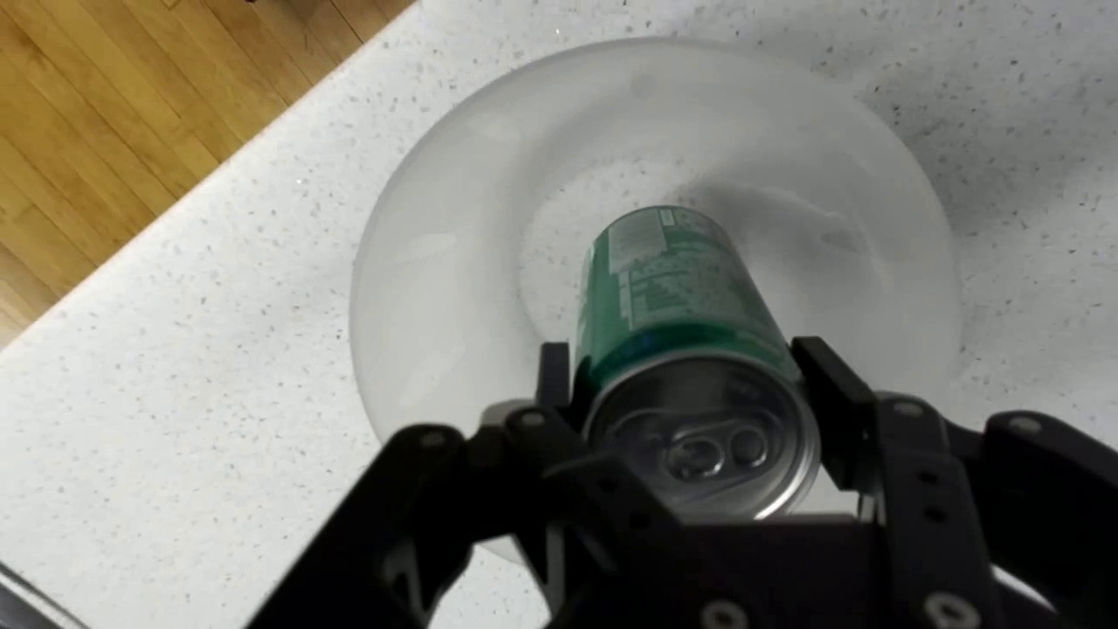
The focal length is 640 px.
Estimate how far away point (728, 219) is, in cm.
27.9
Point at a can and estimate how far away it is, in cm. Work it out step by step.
Pixel: (688, 376)
Edge pixels: (583, 399), (783, 338)
Size in pixels = √((783 - 583)² + (399 - 338)²) = 209 px
True size ≈ 4.8 cm
Distance from the camera = focal length · true size / size in pixels = 640 · 4.8 / 209 = 14.7 cm
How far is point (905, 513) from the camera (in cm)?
9.0
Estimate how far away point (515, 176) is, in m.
0.274
